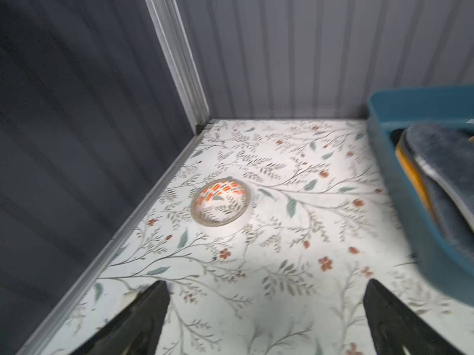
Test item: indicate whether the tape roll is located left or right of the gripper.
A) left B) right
A
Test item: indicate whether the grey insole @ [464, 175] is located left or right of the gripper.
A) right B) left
A
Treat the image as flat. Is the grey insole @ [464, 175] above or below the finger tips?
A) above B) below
A
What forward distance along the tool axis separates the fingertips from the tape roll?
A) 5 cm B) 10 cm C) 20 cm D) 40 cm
C
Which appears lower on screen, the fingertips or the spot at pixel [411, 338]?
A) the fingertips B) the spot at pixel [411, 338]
B
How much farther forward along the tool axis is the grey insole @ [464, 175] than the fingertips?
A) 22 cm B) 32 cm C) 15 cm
C
